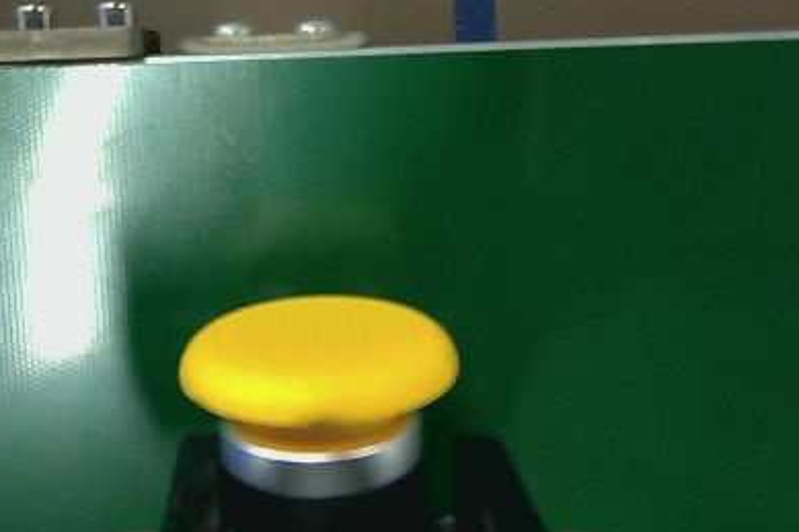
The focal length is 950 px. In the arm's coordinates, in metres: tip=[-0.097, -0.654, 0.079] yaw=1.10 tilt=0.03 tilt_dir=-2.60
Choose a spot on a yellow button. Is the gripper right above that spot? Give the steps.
Yellow button: at (319, 364)
Where the gripper would land: (354, 490)
Error right in the picture ≈ -0.006 m
Error up in the picture ≈ 0.026 m
Picture right, in the arm's axes = (cos(yaw), sin(yaw)) = (cos(1.10), sin(1.10)) = (0.454, 0.891)
Picture up, in the arm's axes = (-sin(yaw), cos(yaw)) = (-0.891, 0.454)
Move = error right · picture right + error up · picture up = -0.006 · (0.454, 0.891) + 0.026 · (-0.891, 0.454) = (-0.026, 0.006) m
New position = tip + move = (-0.097, -0.654) + (-0.026, 0.006) = (-0.123, -0.648) m
Distance to move = √((-0.026)² + 0.006²) = 0.027 m
Lined up (within 0.02 m)? 0.027 ≥ 0.02, so no
